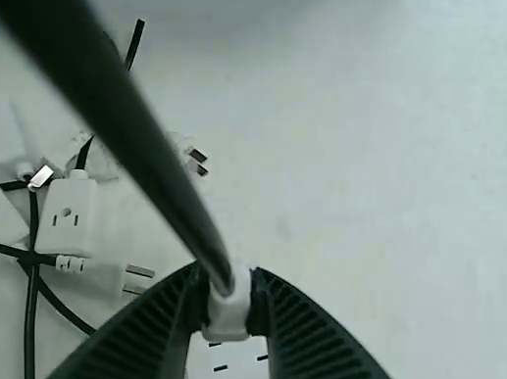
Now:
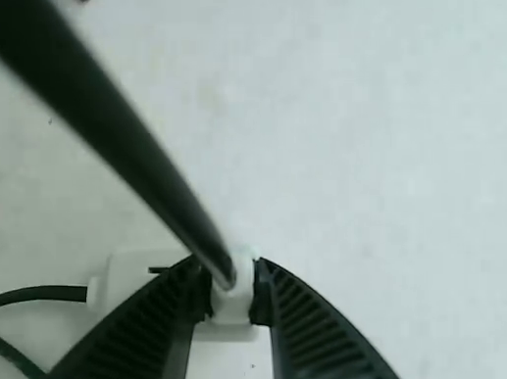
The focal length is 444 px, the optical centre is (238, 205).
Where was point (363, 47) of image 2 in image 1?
[383, 180]
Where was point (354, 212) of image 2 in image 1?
[388, 287]
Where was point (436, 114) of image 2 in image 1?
[440, 220]
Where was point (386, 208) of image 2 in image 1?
[411, 284]
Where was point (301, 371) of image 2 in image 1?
on the gripper
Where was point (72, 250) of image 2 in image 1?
hidden
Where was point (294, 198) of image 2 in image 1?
[346, 279]
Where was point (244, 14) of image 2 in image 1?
[303, 164]
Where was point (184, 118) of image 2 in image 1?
[269, 231]
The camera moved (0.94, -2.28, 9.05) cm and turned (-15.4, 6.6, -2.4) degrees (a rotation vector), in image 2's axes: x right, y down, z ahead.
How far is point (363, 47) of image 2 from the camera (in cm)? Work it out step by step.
Same point in image 1: (383, 180)
Lens distortion: small
With the camera's turn undone = (383, 180) rotated by (15.4, -6.6, 2.4) degrees = (337, 63)
Shift in x = 337 − 363 = -26 px
Pixels from centre = 337 − 238 = 99 px
Depth = (focal length × move right − pixels from centre × move ahead) ÷ shift = (444 × 0.94 − 99 × 9.05) ÷ (-26) = (417.36 − 895.95) ÷ (-26) = -478.59 ÷ (-26) = 18.4 cm
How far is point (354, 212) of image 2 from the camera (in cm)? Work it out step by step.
Same point in image 1: (388, 287)
Lens distortion: small
With the camera's turn undone = (388, 287) rotated by (15.4, -6.6, 2.4) degrees = (330, 171)
Shift in y = 171 − 212 = -41 px
Pixels from centre = 171 − 205 = -34 px
Depth = (focal length × move down − pixels from centre × move ahead) ÷ shift = (444 × (-2.28) − (-34) × 9.05) ÷ (-41) = (-1012.32 − (-307.7)) ÷ (-41) = -704.62 ÷ (-41) = 17.2 cm
